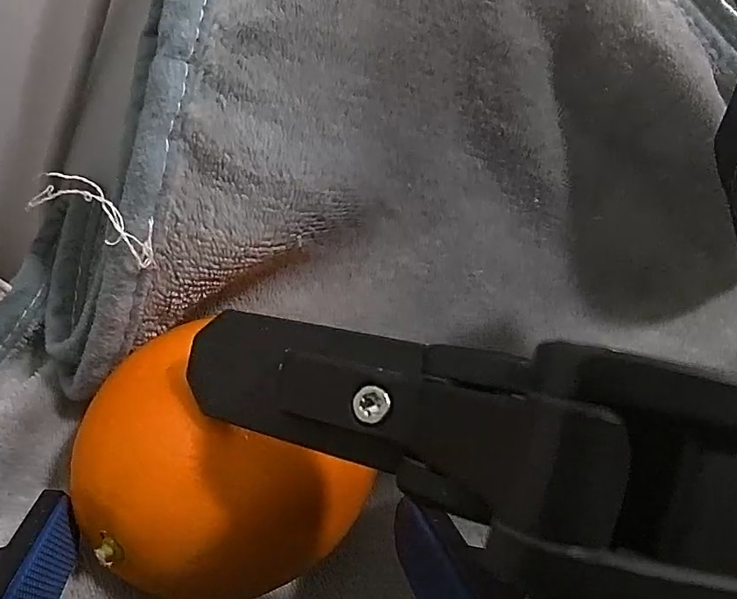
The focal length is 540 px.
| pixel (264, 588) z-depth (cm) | 9.6 |
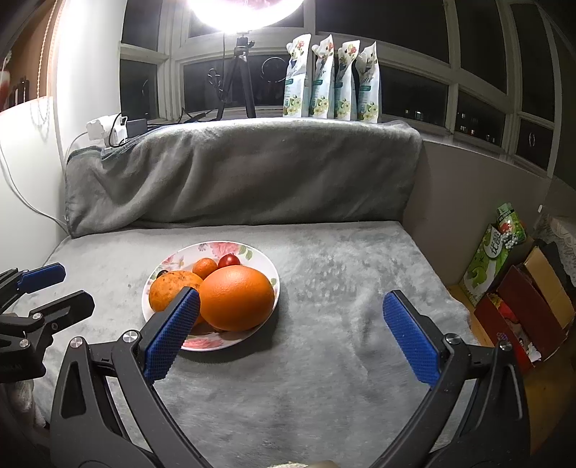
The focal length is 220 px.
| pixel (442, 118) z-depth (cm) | 100.8 |
